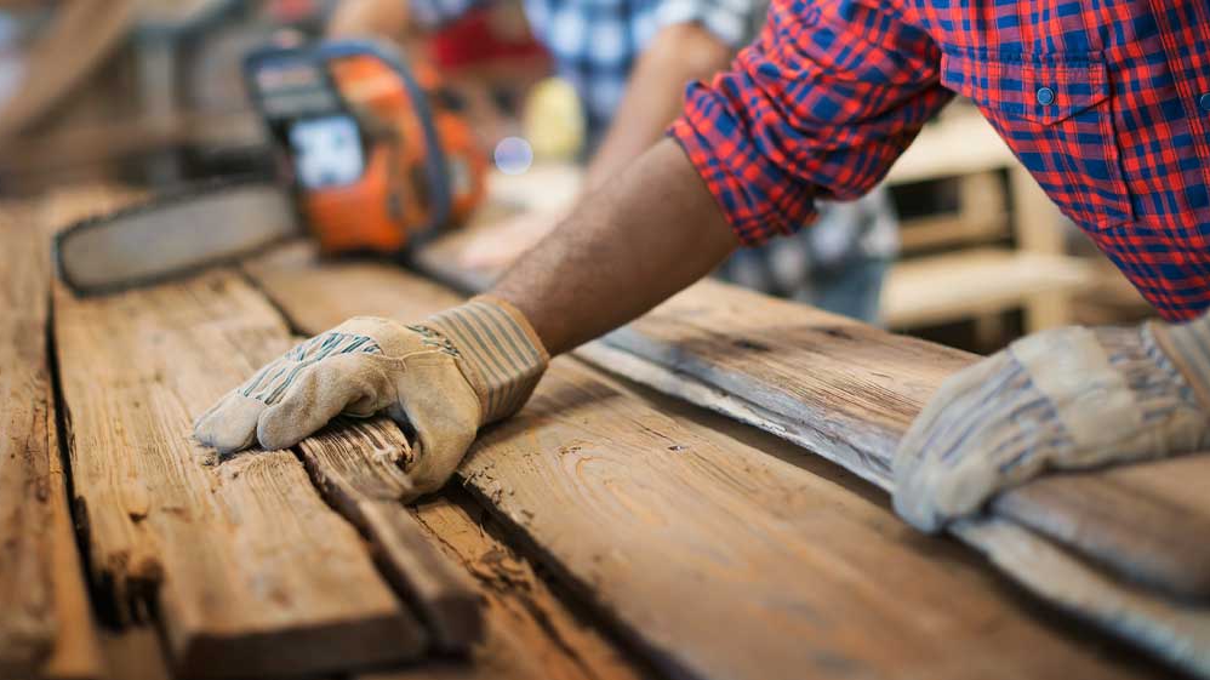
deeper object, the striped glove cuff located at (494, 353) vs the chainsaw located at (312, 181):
the chainsaw
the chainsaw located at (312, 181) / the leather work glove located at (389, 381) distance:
95.9 cm
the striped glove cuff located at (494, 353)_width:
8.6 cm
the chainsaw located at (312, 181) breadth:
27.0 cm
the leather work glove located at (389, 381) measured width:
13.0 cm
